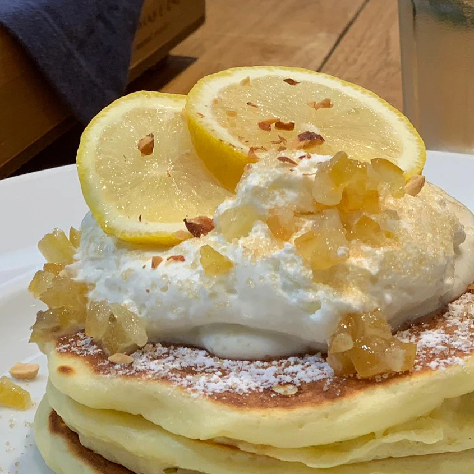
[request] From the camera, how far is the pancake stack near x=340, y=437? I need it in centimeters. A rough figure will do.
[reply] 36 cm
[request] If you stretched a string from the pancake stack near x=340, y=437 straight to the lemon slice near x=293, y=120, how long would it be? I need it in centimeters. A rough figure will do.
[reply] 10 cm
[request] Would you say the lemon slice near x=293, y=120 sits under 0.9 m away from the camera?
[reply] Yep
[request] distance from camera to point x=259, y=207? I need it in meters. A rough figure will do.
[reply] 0.38 m
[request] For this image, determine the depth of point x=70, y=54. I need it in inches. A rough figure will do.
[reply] 21 in
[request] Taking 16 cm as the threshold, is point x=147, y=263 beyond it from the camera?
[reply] Yep
